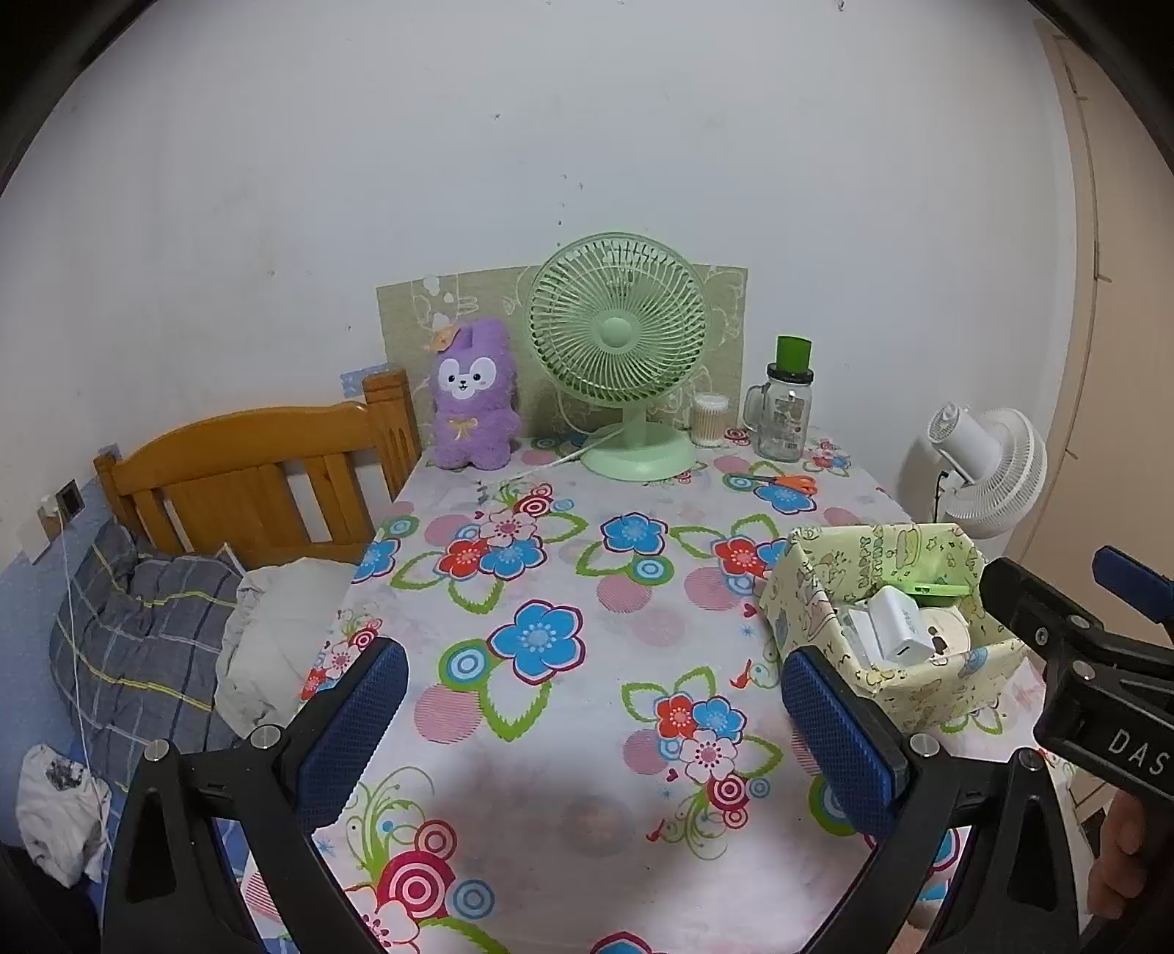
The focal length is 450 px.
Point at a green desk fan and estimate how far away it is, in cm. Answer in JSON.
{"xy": [617, 319], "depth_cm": 45.5}
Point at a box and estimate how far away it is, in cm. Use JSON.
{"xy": [841, 564], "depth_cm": 34.6}
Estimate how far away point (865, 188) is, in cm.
53.1
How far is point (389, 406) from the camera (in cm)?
65.8
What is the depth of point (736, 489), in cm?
58.3
